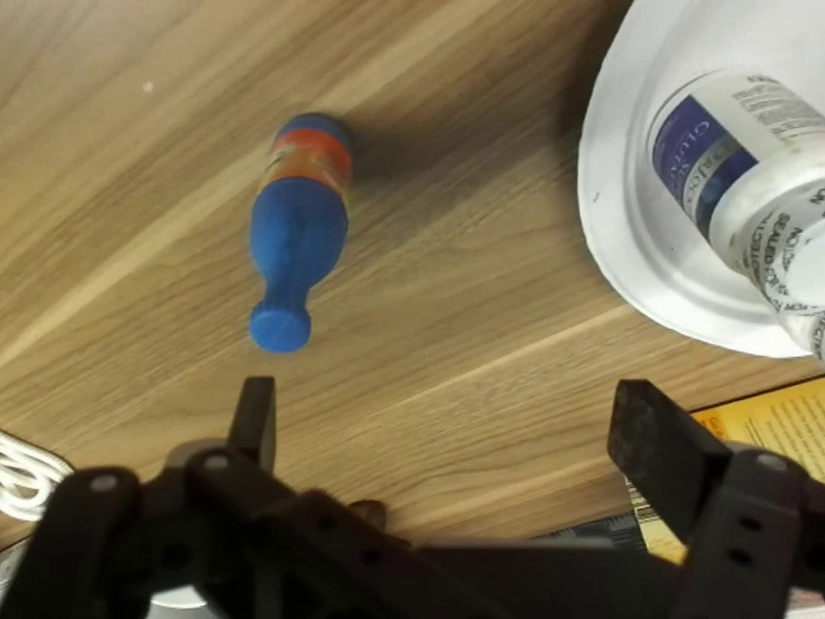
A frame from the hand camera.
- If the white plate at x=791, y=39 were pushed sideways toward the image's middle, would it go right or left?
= left
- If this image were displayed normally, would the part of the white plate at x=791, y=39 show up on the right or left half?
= right
